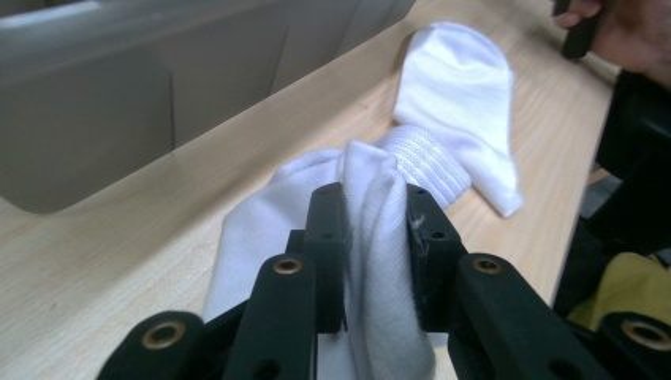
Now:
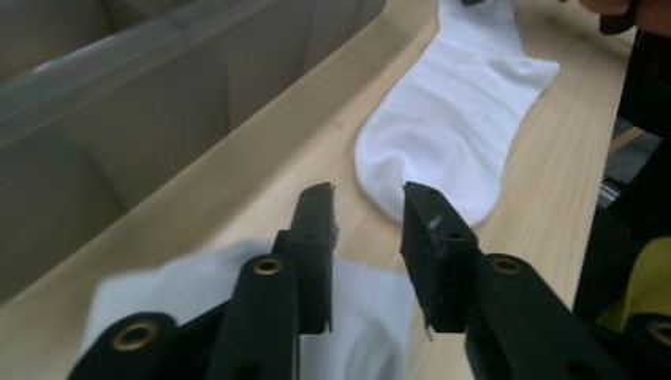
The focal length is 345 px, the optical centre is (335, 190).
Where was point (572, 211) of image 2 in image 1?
[559, 211]
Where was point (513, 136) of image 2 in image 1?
[513, 141]
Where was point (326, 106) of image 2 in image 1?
[354, 89]
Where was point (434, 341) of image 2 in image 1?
hidden
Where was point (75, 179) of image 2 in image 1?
[154, 99]
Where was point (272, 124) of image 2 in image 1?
[306, 95]
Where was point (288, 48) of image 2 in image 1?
[334, 26]
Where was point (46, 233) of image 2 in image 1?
[115, 147]
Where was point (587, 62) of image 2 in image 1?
[578, 91]
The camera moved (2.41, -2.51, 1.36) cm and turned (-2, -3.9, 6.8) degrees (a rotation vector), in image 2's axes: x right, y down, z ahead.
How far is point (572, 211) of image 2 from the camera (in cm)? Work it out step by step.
Match in image 1: (559, 211)
Lens distortion: small
With the camera's turn undone = (559, 211) rotated by (2, 3.9, -6.8) degrees = (594, 170)
Parallax in y = 170 − 211 = -41 px
Pixels from centre = 170 − 190 = -20 px
Depth = (focal length × move down − pixels from centre × move ahead) / parallax = (345 × (-2.51) − (-20) × 1.36) / (-41) = (-865.95 − (-27.2)) / (-41) = -838.75 / (-41) = 20.5 cm
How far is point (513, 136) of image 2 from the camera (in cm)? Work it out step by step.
Match in image 1: (513, 141)
Lens distortion: small
With the camera's turn undone = (513, 141) rotated by (2, 3.9, -6.8) degrees = (537, 103)
Parallax in y = 103 − 136 = -33 px
Pixels from centre = 103 − 190 = -87 px
Depth = (focal length × move down − pixels from centre × move ahead) / parallax = (345 × (-2.51) − (-87) × 1.36) / (-33) = (-865.95 − (-118.32)) / (-33) = -747.63 / (-33) = 22.7 cm
